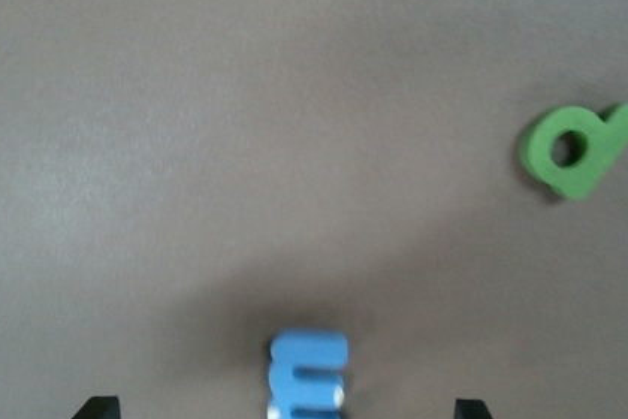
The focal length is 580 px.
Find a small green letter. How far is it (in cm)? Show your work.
Pixel: (598, 136)
Opposite edges: (549, 112), (612, 162)
Size in pixels = sqrt((612 - 549)^2 + (162 - 112)^2) = 80 px
Physical size ≈ 2.4 cm
Distance = focal length * physical size / size in pixels = 580 * 2.4 / 80 = 17.4 cm
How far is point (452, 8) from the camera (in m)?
0.17
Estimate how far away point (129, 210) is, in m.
0.18
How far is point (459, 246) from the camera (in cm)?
18.2
